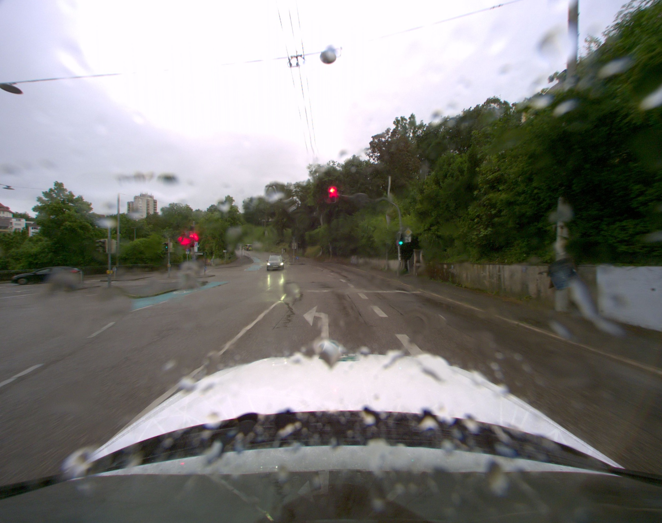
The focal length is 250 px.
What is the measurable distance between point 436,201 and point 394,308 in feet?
37.8

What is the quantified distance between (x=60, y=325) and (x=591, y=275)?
14287mm

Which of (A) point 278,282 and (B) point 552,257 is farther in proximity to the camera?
(A) point 278,282

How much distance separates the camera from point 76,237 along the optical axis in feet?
89.7

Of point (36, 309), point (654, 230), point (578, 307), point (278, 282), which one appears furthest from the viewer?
point (278, 282)

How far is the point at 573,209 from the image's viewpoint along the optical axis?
7039mm

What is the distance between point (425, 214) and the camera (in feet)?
61.0

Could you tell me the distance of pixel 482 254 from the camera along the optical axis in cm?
1211

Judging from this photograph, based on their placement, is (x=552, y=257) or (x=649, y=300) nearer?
(x=649, y=300)

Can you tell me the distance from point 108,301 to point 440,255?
57.0 ft

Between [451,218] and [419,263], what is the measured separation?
169 inches

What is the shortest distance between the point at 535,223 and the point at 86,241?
130 ft

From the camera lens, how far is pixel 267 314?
679 centimetres

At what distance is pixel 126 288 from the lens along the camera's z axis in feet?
51.5

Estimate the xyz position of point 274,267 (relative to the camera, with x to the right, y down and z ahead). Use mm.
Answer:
(-6583, 802, 26728)

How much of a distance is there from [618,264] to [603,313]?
131 centimetres

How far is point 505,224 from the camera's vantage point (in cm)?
997

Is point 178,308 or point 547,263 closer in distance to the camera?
point 547,263

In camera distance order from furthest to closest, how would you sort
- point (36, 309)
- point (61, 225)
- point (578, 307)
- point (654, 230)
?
point (61, 225) > point (36, 309) > point (578, 307) > point (654, 230)

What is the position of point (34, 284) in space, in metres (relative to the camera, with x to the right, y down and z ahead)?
(-25.91, 2.10, 21.33)

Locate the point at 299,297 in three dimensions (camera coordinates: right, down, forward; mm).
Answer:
(-1438, 1487, 9951)

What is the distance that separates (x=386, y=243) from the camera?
22056 mm

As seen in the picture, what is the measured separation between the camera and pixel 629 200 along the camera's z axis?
230 inches
